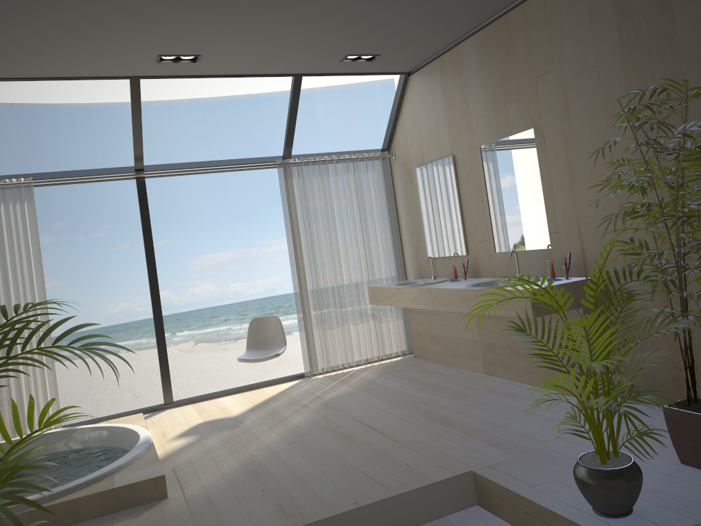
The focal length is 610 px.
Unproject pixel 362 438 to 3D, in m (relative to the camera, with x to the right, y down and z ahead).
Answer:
(0.08, 1.09, 3.84)

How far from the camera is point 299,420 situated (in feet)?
14.6

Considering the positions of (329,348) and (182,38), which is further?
(329,348)

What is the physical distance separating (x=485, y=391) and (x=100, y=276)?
1239cm

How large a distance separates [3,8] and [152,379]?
510 inches

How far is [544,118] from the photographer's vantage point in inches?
163

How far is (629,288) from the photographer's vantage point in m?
2.49

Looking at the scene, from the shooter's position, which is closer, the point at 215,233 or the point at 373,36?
the point at 373,36

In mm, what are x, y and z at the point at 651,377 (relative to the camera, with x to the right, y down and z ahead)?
(1796, 680, 3677)

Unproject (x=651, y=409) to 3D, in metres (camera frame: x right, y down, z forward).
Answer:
(1.77, 0.86, 3.63)

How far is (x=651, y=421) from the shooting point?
11.3 feet

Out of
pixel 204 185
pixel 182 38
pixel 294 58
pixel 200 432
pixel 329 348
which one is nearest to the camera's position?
pixel 182 38

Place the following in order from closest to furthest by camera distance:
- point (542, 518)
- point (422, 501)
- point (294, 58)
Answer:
point (542, 518)
point (422, 501)
point (294, 58)

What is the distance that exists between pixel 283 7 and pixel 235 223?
12293 mm

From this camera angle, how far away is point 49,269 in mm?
14173

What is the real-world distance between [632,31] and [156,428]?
428cm

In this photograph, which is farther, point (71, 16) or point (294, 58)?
point (294, 58)

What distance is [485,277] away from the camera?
16.6 ft

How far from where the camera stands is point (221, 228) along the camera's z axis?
51.5 ft

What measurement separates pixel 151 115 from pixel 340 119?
16.0 feet

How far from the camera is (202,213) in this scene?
15.6 metres

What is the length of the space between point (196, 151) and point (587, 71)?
517 inches

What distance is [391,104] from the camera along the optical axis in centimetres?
1625
